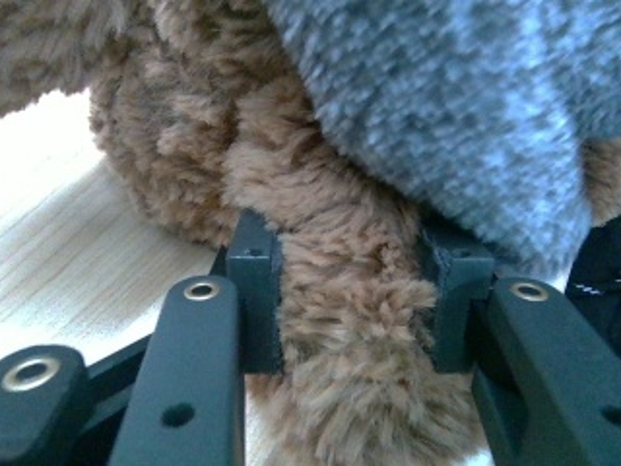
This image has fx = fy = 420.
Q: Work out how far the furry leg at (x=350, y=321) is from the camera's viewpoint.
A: 8.5 cm
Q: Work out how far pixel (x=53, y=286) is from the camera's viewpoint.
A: 13.8 cm
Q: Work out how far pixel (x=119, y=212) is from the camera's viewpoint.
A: 15.6 cm
